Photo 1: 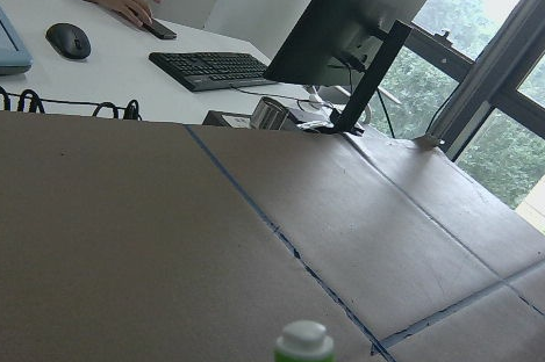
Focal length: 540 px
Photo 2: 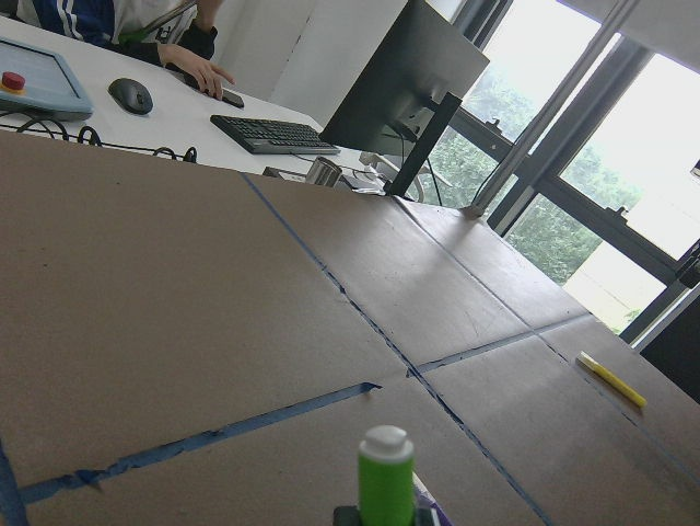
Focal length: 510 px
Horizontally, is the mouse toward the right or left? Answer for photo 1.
left
